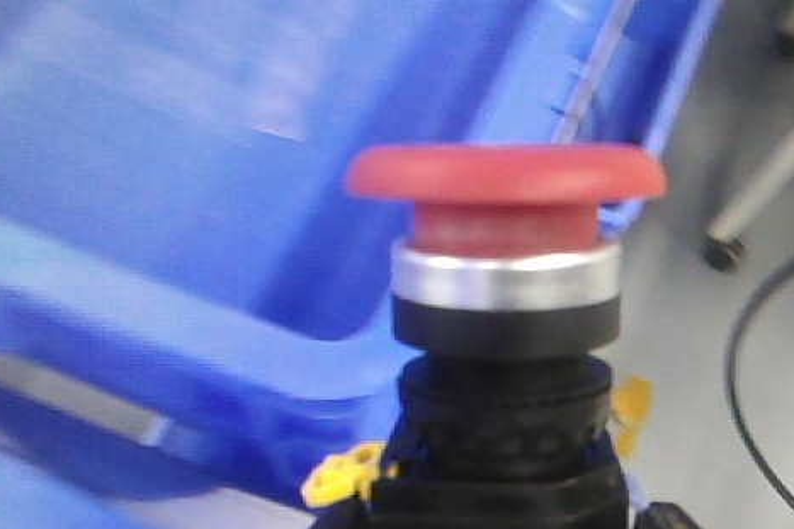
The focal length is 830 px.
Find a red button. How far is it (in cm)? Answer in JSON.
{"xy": [490, 199], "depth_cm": 8.6}
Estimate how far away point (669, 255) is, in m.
1.349
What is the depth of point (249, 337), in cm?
20.1
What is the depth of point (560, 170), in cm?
8.7
